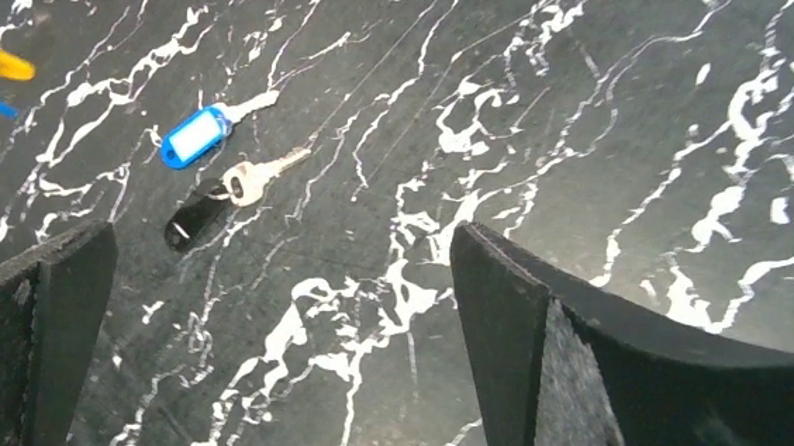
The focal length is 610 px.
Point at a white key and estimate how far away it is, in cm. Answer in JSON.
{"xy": [247, 177], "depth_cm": 35.0}
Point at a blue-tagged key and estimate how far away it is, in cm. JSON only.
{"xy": [204, 128], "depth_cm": 36.2}
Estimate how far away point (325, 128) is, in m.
0.344
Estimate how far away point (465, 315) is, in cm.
13.7
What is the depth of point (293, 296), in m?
0.324
